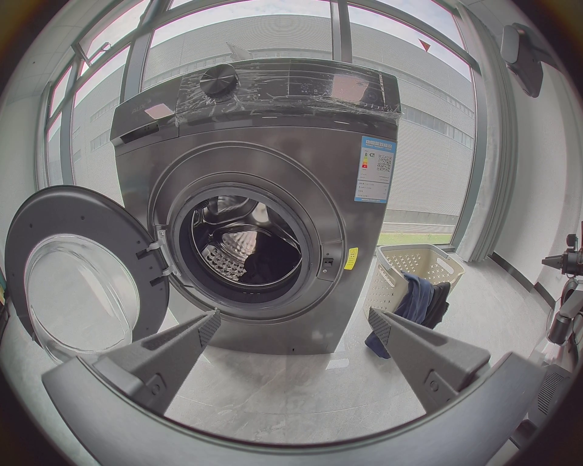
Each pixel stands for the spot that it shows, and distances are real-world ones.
A straight line from pixel x=295, y=183 to pixel x=299, y=134 would be 3.1 inches long.
A straight line from pixel x=355, y=160 to pixel x=159, y=305 would be 20.9 inches long.
A straight line from pixel x=149, y=249 to pixel x=393, y=211 would be 55.5 inches long.
Pixel x=393, y=211 has a depth from the camera of 43.6 inches.
